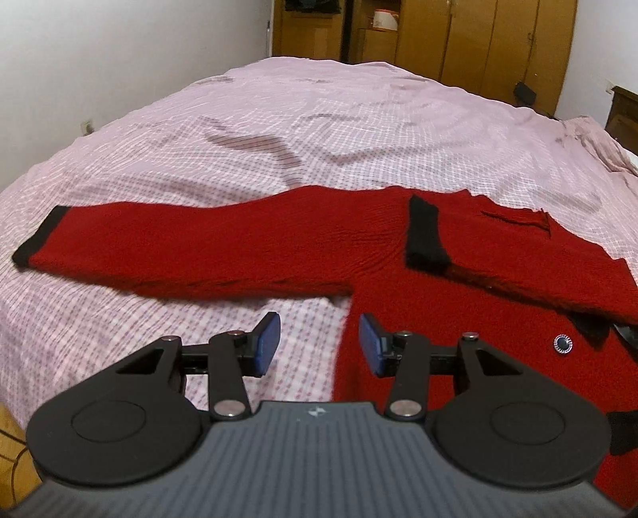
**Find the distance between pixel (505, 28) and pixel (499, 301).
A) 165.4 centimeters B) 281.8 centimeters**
B) 281.8 centimeters

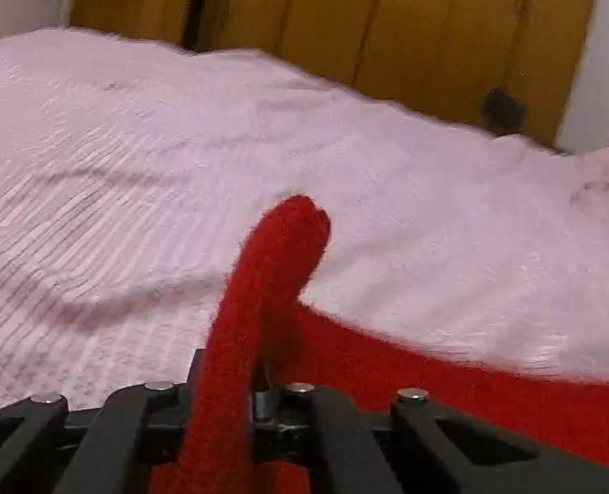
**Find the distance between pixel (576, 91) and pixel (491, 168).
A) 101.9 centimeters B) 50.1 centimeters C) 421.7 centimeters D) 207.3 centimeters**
D) 207.3 centimeters

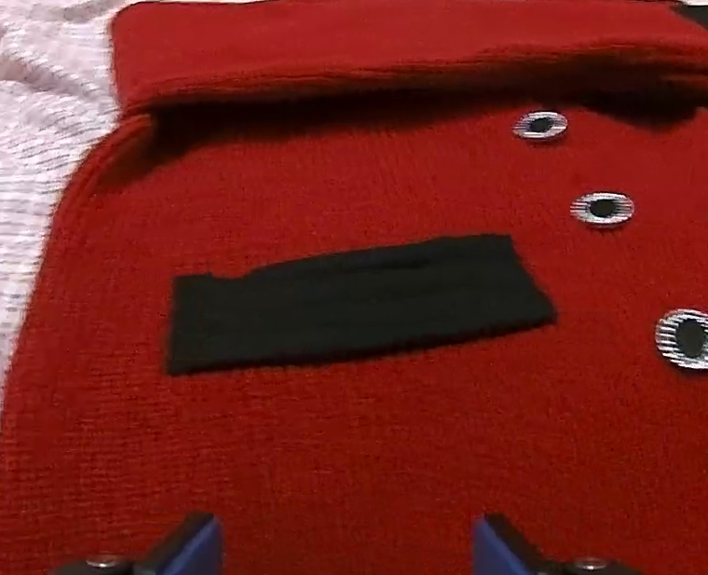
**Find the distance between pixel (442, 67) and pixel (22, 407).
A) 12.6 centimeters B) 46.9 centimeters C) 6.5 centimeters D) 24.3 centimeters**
D) 24.3 centimeters

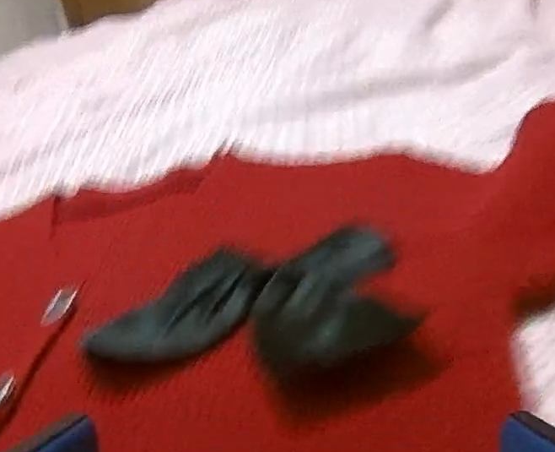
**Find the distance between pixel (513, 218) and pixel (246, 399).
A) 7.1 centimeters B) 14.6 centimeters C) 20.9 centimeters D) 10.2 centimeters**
B) 14.6 centimeters

